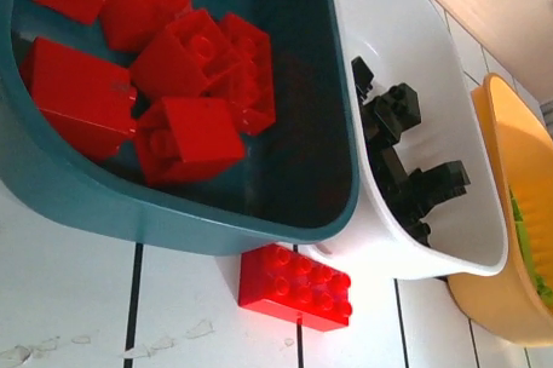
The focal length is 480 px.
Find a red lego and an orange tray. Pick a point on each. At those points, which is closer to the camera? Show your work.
Red lego: at (289, 287), depth ≈ 24.3 cm
Orange tray: at (502, 302), depth ≈ 35.2 cm
Comparison: 24.3 < 35.2
Closer: red lego
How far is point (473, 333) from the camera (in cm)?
39.2
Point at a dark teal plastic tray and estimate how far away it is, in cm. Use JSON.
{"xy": [293, 190], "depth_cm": 25.2}
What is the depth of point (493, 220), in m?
0.336
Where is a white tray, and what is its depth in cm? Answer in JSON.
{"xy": [392, 27], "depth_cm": 40.7}
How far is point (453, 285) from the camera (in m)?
0.379
